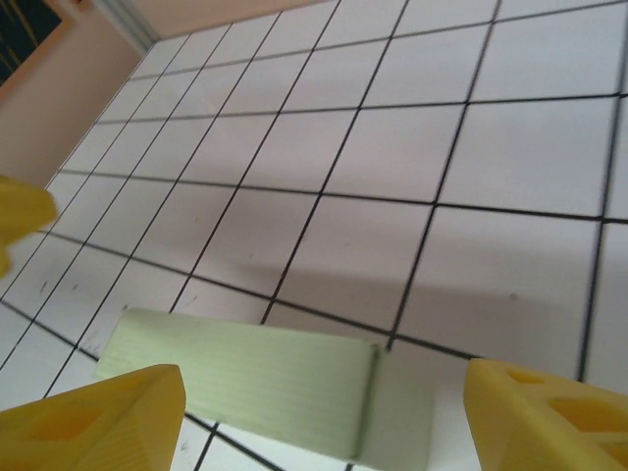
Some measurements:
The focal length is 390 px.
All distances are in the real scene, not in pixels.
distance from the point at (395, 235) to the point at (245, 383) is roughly six inches
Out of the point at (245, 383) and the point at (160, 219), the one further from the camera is the point at (160, 219).
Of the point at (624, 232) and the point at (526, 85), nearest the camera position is the point at (624, 232).
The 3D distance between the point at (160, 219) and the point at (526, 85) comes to fourteen inches.
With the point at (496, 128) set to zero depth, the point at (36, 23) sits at thirteen inches.
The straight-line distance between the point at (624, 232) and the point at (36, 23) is thirty-two inches.
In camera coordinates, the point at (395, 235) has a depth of eleven inches.
